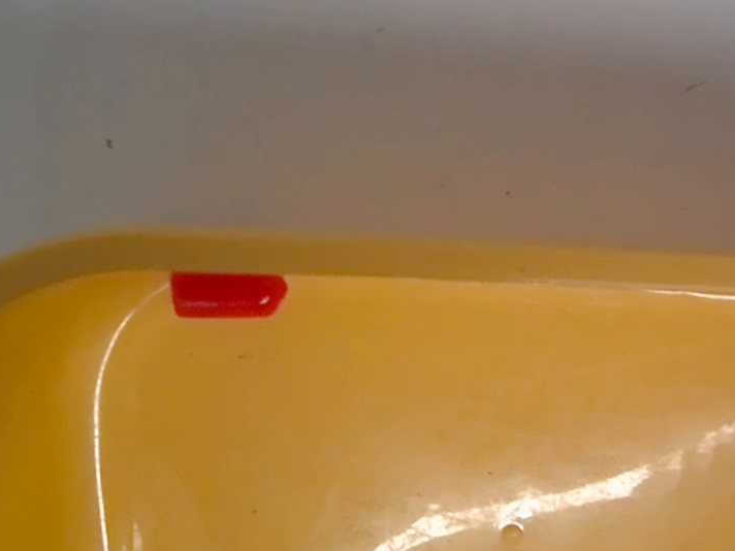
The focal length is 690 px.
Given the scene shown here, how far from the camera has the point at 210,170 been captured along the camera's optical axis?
0.531ft

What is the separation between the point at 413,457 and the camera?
174mm

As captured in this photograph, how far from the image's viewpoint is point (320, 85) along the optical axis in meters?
0.158

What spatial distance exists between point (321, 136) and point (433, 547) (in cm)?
10.2

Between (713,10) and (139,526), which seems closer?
(713,10)

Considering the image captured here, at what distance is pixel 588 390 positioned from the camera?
0.171 meters

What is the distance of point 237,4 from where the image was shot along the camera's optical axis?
0.509 ft

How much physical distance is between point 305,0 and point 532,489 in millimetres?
123

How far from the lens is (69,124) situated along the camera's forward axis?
0.160 metres

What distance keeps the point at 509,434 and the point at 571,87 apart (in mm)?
80

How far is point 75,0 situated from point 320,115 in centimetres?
5.5

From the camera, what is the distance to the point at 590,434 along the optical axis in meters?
0.173

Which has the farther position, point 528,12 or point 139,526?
point 139,526

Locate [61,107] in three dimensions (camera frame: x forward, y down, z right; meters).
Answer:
(0.159, -0.034, -0.066)

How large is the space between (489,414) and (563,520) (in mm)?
36

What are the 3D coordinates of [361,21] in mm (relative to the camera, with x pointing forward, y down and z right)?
(155, -52, -1)

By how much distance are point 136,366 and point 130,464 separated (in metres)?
0.024

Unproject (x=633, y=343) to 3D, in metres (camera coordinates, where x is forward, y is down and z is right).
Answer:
(0.168, 0.016, 0.067)

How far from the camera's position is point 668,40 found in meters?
0.156

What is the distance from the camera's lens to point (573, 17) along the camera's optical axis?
15.5cm
